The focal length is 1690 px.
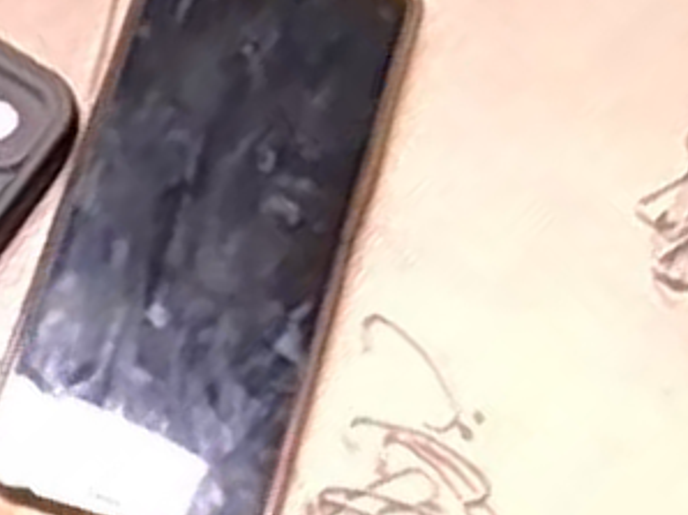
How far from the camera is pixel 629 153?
477 millimetres

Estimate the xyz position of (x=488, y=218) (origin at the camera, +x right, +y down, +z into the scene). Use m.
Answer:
(0.040, -0.011, 0.470)

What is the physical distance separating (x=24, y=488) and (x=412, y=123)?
5.77 inches

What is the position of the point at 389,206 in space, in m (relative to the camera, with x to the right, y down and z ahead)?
(0.012, -0.014, 0.468)

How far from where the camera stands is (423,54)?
48.2 centimetres

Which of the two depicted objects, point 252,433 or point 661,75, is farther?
point 661,75

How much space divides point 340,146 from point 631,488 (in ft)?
0.386

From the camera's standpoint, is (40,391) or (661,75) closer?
(40,391)

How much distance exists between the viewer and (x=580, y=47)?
1.592 ft

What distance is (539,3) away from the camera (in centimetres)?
48.9

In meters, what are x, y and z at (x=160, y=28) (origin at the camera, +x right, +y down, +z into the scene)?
(-0.051, -0.064, 0.466)

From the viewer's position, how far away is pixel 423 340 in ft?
1.506

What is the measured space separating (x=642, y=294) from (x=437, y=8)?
0.100 m

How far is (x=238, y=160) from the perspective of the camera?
17.96 inches

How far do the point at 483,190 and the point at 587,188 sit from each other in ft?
0.095

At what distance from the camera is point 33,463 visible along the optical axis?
42.8cm

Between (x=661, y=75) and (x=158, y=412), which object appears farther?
(x=661, y=75)

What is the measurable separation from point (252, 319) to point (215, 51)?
78 millimetres

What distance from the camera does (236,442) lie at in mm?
438

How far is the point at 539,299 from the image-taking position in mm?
465

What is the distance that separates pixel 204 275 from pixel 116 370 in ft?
0.111
